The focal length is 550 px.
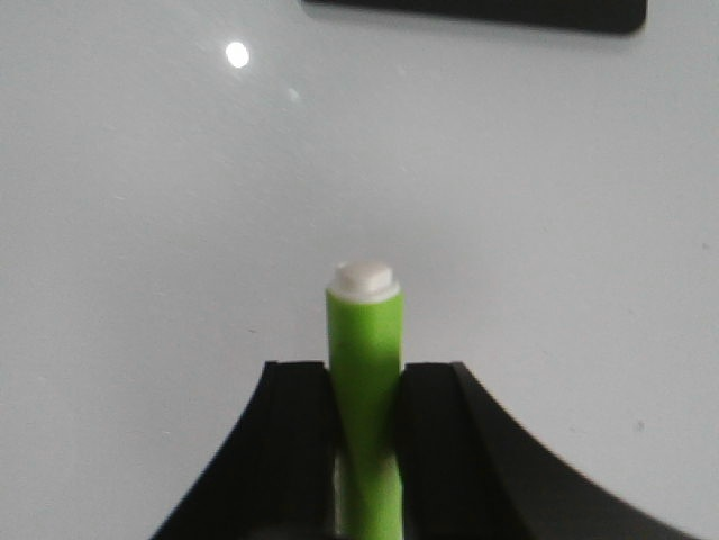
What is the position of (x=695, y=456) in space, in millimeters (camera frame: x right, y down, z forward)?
(147, 86, 242)

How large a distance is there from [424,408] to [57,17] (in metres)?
0.270

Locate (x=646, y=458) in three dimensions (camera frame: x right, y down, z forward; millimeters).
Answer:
(126, 87, 242)

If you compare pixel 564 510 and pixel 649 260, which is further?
pixel 649 260

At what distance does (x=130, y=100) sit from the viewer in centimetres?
26.4

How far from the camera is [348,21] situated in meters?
0.268

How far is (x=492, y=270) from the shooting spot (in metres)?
0.254

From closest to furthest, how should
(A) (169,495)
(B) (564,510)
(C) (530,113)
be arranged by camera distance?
(B) (564,510), (A) (169,495), (C) (530,113)

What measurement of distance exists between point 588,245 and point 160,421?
0.681 ft

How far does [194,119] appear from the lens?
0.263 meters

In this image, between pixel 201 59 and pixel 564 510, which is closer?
pixel 564 510

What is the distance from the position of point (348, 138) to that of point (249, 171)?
0.161ft

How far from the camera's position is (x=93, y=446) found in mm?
244

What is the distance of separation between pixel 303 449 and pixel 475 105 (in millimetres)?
214

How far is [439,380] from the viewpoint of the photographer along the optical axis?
0.107 metres

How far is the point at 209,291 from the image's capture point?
0.252 m

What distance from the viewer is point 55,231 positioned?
0.256m

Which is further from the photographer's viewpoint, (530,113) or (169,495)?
(530,113)

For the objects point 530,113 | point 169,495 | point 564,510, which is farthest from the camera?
point 530,113

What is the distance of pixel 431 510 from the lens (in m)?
0.078

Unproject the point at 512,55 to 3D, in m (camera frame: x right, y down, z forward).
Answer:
(0.075, -0.096, 0.266)

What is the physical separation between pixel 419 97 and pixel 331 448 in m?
0.205
